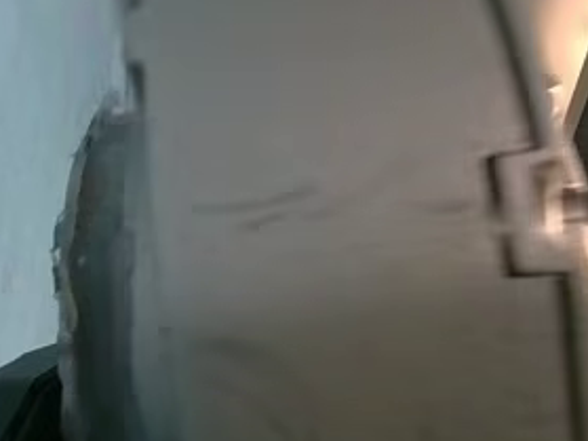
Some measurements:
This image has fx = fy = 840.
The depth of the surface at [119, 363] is 7 centimeters.
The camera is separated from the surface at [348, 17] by 8 centimeters.
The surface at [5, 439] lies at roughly 7 centimeters from the camera.
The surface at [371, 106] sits 7 centimeters from the camera.
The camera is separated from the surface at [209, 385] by 6 centimeters.
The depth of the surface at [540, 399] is 6 centimeters.
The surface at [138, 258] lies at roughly 7 centimeters from the camera.
